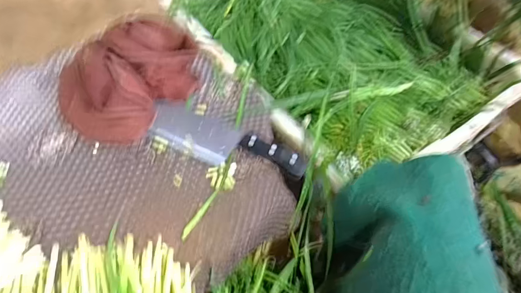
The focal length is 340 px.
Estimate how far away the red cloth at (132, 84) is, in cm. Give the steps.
Edge pixels: (72, 126), (184, 31)
Physical size across the view ≈ 22.2 cm
Size in pixels = √((184 − 72)² + (126 − 31)²) = 147 px
Distance = focal length × physical size / size in pixels = 340 × 22.2 / 147 = 51.3 cm
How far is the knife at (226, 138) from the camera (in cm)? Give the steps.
Edge pixels: (155, 116), (302, 176)
Physical size across the view ≈ 22.5 cm
Size in pixels = √((302 − 155)² + (176 − 116)²) = 159 px
Distance = focal length × physical size / size in pixels = 340 × 22.5 / 159 = 48.1 cm
